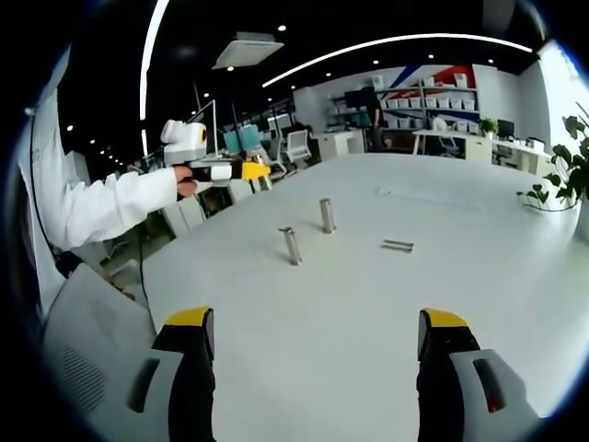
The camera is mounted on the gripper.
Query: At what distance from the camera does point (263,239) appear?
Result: 0.40 meters.
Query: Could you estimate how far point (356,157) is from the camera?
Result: 0.97 meters.
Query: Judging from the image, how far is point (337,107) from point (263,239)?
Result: 5.99 meters.
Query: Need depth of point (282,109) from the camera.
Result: 5.46 meters.
